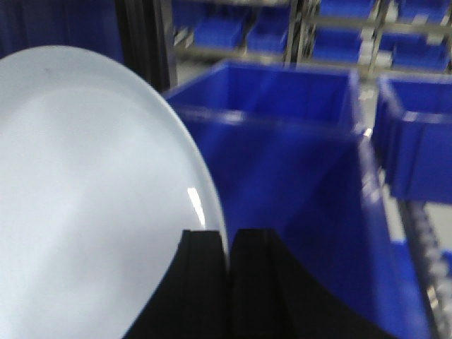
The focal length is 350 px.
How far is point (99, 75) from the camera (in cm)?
17.0
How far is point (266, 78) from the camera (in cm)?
95.3
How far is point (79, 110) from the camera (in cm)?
17.8
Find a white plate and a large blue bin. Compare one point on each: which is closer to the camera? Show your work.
White plate: at (106, 180), depth ≈ 17.3 cm
Large blue bin: at (301, 95), depth ≈ 91.2 cm
Compare the depths: 17.3 < 91.2
Answer: white plate
